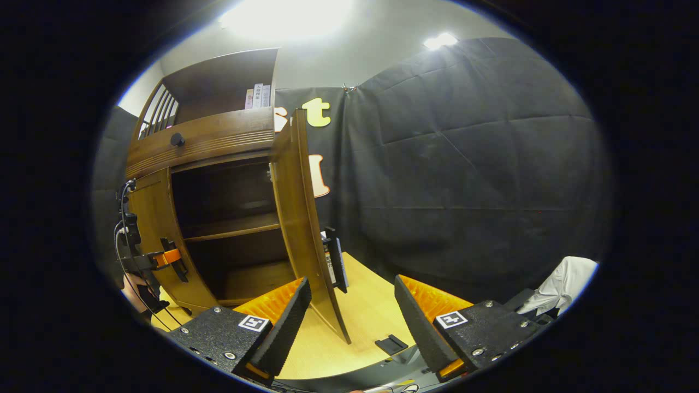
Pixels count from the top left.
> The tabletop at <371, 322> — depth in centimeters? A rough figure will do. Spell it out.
Forty-one centimetres.
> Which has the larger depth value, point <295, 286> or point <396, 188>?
Point <396, 188>.
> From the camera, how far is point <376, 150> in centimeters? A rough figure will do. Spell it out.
Ninety-seven centimetres.
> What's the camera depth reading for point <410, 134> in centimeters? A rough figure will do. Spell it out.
Seventy-six centimetres.
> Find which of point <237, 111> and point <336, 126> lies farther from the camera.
Point <336, 126>.
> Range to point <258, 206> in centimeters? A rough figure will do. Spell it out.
Seventy-one centimetres.
